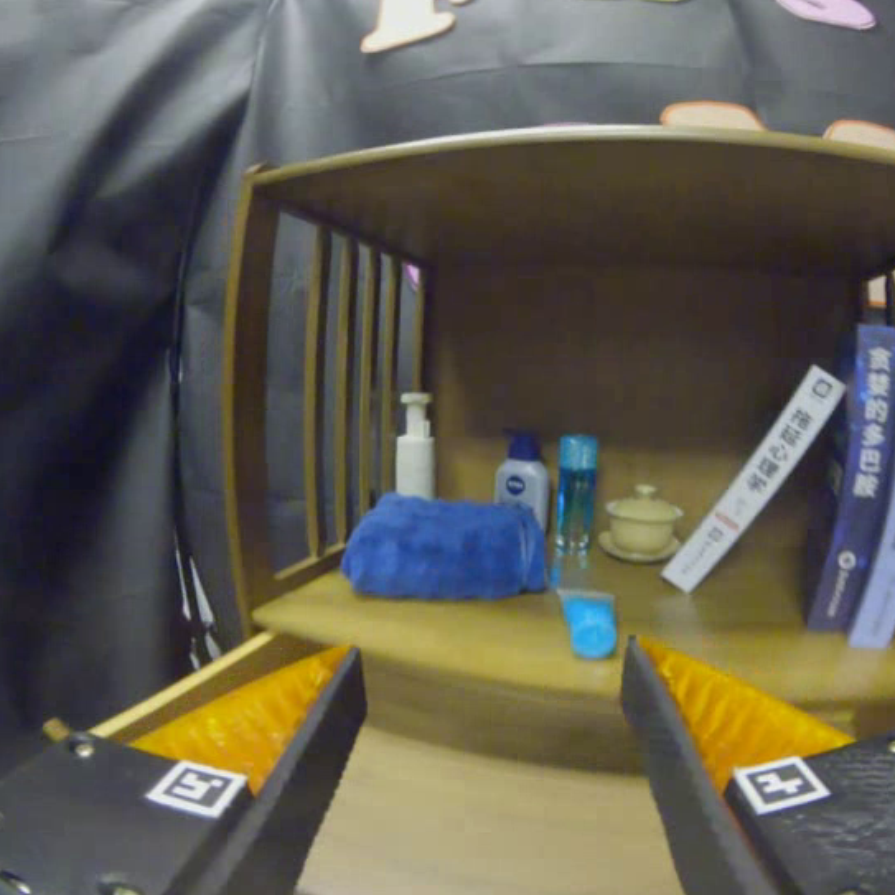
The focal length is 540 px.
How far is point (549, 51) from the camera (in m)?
0.617
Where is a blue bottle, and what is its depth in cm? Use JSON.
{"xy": [576, 450], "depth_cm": 54.3}
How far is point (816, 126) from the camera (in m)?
0.541
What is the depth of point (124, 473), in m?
0.612
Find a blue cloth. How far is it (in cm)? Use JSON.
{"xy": [429, 549], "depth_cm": 42.3}
